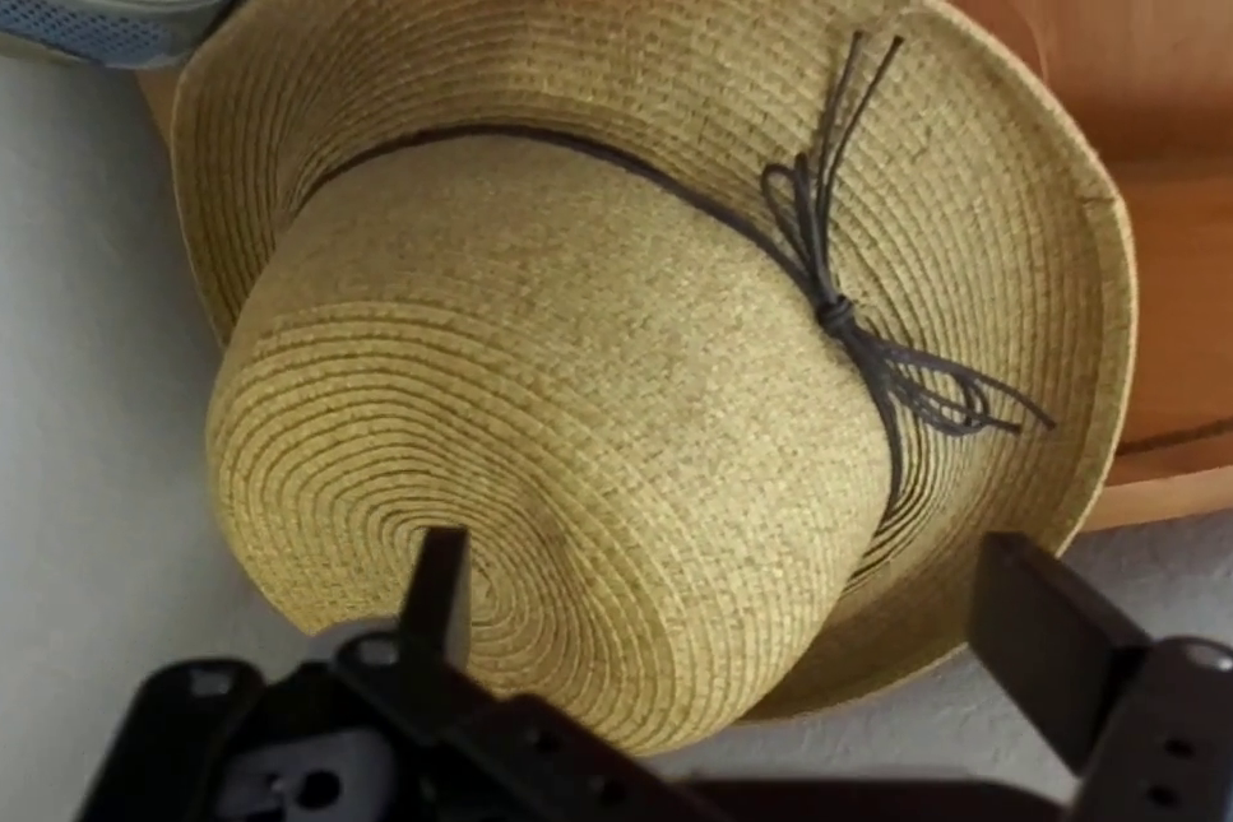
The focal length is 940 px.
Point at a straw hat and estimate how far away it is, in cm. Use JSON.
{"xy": [564, 354], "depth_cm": 19.0}
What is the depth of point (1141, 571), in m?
0.41
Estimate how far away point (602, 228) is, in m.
0.21
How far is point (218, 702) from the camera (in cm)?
10.3
